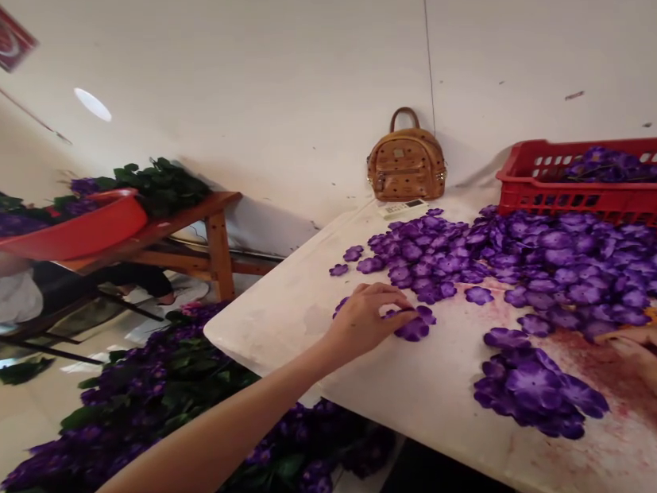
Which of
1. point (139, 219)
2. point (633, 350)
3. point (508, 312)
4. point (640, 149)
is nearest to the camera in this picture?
point (633, 350)

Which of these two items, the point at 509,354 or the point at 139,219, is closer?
the point at 509,354

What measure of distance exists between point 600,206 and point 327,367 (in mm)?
478

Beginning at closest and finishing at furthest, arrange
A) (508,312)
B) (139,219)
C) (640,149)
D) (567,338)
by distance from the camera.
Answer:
1. (567,338)
2. (508,312)
3. (640,149)
4. (139,219)

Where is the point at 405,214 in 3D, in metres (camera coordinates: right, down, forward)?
(0.190, -0.103, 0.583)

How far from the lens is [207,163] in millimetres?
1311

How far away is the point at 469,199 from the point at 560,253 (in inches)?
12.80

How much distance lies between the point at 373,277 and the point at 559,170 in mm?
518

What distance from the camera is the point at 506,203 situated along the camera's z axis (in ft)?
1.268

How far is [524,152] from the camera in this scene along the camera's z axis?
458 millimetres

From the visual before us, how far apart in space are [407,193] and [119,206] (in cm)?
108.7

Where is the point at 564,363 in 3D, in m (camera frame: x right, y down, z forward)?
(0.261, 0.173, 0.215)

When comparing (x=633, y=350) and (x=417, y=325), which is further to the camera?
(x=417, y=325)

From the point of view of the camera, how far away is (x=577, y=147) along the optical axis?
419mm

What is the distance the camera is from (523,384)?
193 mm

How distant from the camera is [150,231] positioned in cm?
116.9

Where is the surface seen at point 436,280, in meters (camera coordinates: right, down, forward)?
(0.176, 0.073, 0.370)

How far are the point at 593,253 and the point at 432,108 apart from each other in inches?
20.62

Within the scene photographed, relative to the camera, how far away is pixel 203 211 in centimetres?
130.3

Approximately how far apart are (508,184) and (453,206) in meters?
0.211

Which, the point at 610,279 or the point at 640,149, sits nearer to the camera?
the point at 610,279

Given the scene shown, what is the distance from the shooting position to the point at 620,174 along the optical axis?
0.912ft

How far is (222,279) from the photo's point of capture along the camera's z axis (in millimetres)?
1460
